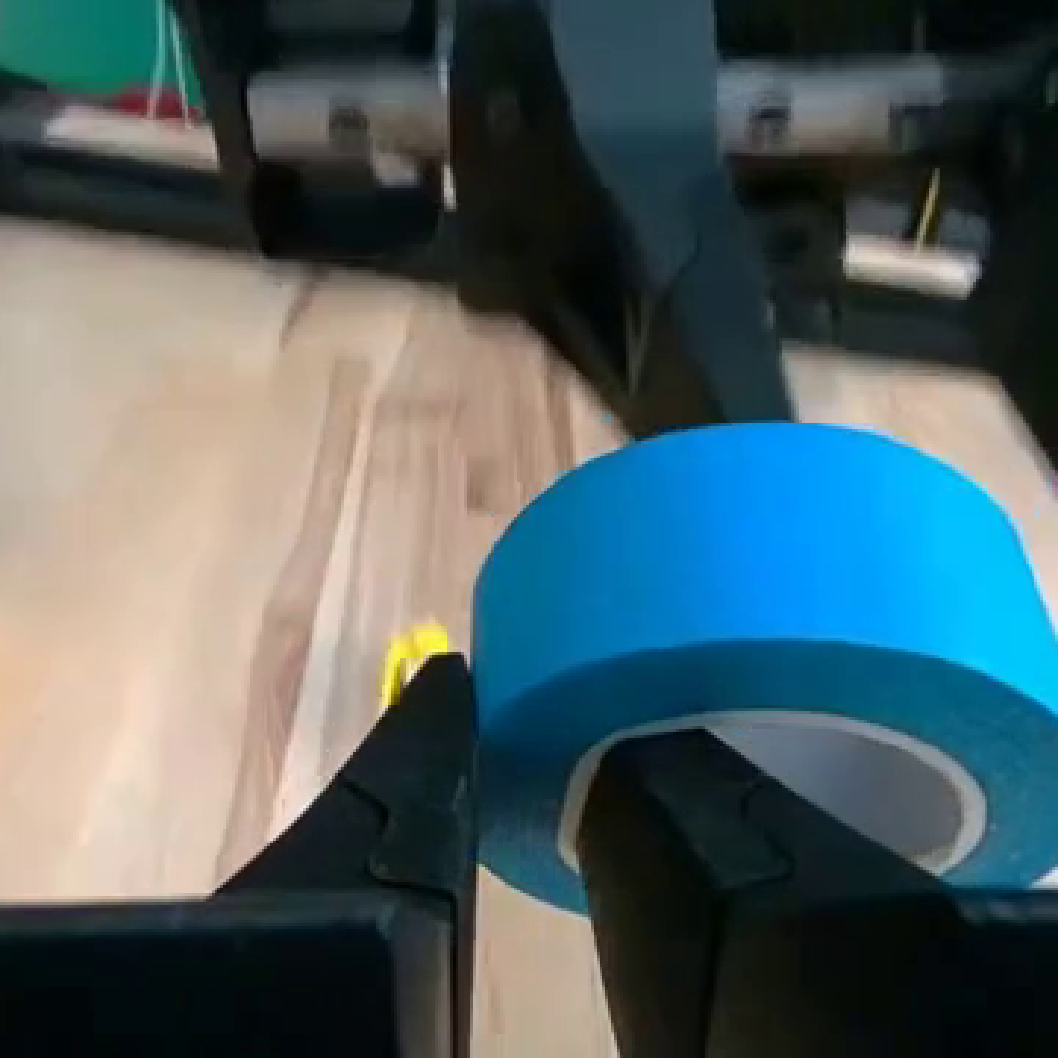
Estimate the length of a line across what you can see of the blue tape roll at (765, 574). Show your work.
Physical span ≈ 5.1 cm
Edge pixels: (478, 678), (1056, 644)
Apparent span = √((1056 - 478)² + (678 - 644)²) = 579 px
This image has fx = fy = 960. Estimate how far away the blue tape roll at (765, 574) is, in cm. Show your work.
Depth = focal length · physical span / apparent span = 960 · 5.1 / 579 = 8.5 cm
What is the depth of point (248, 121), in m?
0.141
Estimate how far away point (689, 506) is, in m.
0.084
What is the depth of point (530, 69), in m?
0.117
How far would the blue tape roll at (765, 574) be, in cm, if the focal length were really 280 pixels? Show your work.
Depth = focal length · physical span / apparent span = 280 · 5.1 / 579 = 2.5 cm
